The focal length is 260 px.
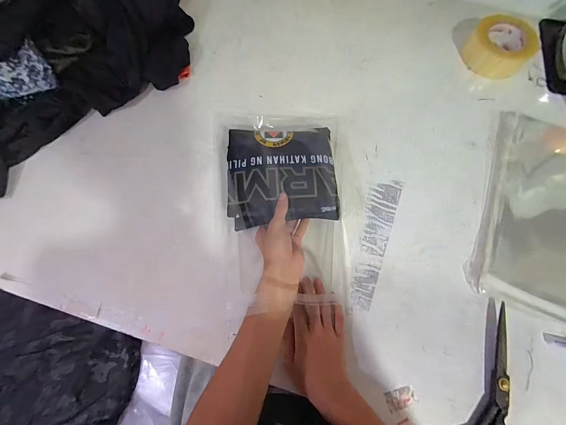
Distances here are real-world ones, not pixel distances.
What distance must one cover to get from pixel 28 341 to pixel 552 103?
1642mm

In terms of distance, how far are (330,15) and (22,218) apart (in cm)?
77.1

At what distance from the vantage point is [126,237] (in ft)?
1.457

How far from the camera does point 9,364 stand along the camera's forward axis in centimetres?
86.3

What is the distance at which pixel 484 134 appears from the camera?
1.716 ft

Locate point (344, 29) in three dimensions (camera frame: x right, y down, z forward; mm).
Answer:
(144, -431, 607)

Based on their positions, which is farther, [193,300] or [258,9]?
[258,9]

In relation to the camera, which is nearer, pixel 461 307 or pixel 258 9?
pixel 461 307

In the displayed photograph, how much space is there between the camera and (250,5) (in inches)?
24.76

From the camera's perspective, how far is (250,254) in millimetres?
446

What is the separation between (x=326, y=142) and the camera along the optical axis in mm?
463

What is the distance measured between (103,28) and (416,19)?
0.670 meters

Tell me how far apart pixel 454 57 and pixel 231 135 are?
53.9 cm

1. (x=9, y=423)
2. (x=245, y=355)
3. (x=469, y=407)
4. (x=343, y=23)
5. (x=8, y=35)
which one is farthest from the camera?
(x=9, y=423)

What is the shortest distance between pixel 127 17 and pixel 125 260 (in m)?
0.437

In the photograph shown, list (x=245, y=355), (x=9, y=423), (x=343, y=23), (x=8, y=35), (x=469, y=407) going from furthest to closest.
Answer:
(x=9, y=423) → (x=343, y=23) → (x=8, y=35) → (x=469, y=407) → (x=245, y=355)

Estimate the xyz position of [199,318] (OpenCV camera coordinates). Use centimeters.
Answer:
(-13.3, 16.9, 41.1)

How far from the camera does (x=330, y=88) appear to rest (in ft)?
1.811

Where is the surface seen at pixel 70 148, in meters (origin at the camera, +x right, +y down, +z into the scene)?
(-0.400, -0.121, 0.485)

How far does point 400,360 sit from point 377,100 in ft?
1.614

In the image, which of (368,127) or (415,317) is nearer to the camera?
(415,317)

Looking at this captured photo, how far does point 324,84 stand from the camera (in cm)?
55.5

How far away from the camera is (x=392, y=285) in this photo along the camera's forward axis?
0.435 metres
